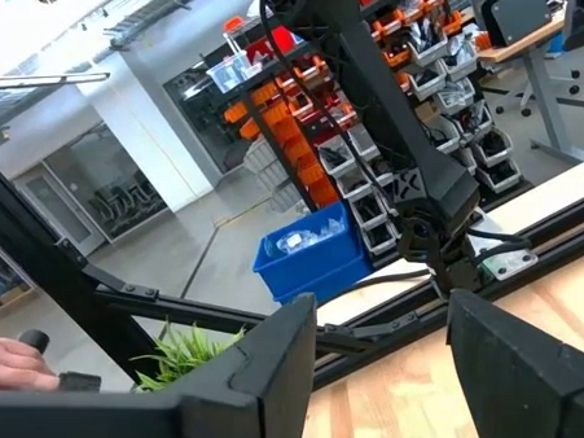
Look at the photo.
Prompt: how much the gripper must go left-right, up-down and front-back for touching the potted plant in cm?
Response: About 16.3 cm to the left, 19.9 cm down and 25.9 cm forward.

